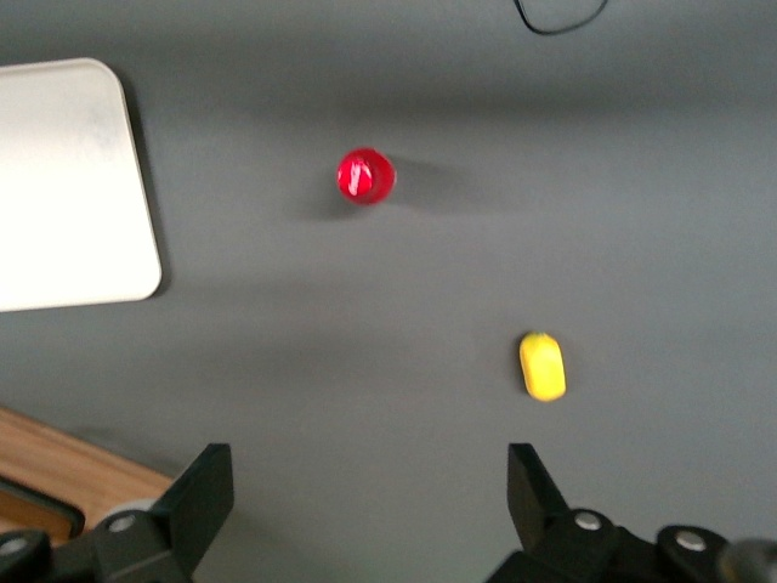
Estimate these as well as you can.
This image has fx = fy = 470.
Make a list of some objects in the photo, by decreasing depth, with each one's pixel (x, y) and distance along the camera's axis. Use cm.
1. white rectangular tray: [75, 227], 54.6 cm
2. yellow plastic object: [540, 355], 53.2 cm
3. red cylindrical object: [366, 176], 35.0 cm

